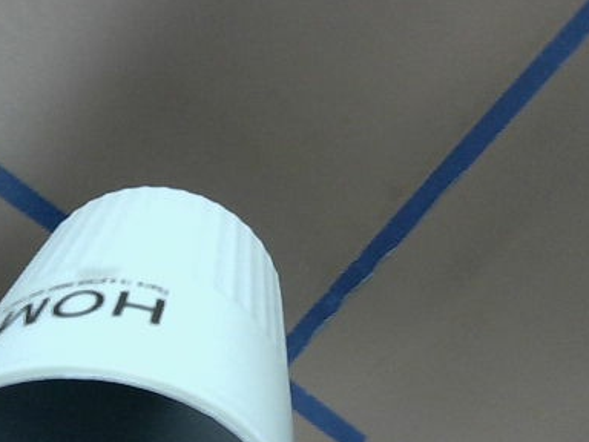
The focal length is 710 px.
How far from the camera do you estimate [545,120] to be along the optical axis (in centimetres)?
29.0

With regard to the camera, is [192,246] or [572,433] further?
[572,433]

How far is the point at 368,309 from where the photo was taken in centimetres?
29.8

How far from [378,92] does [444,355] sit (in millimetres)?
114

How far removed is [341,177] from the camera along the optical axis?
28.4 cm

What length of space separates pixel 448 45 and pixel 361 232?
0.258 feet

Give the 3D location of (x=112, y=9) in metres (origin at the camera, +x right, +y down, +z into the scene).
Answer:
(-0.067, -0.077, 0.258)

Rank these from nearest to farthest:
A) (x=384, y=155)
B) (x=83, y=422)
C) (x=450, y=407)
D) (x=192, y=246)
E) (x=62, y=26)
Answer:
1. (x=192, y=246)
2. (x=83, y=422)
3. (x=62, y=26)
4. (x=384, y=155)
5. (x=450, y=407)

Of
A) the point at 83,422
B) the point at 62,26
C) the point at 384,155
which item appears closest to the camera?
the point at 83,422

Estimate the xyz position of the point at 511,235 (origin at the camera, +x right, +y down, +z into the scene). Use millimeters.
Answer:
(88, 6, 299)

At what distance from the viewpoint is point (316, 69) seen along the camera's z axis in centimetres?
27.3

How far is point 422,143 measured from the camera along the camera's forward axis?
0.937ft

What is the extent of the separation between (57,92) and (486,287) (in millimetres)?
189

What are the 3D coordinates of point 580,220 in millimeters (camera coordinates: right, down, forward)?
(116, 0, 302)

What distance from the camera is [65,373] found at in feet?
0.39

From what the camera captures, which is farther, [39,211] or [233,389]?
[39,211]

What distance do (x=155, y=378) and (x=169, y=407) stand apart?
0.11 meters

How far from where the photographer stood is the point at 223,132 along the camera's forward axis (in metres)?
0.27

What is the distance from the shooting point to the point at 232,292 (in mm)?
160

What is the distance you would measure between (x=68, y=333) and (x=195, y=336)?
2.4cm

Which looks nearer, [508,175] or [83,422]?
[83,422]

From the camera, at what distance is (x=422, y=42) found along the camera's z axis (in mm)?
277

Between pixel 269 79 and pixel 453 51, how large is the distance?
7.1cm
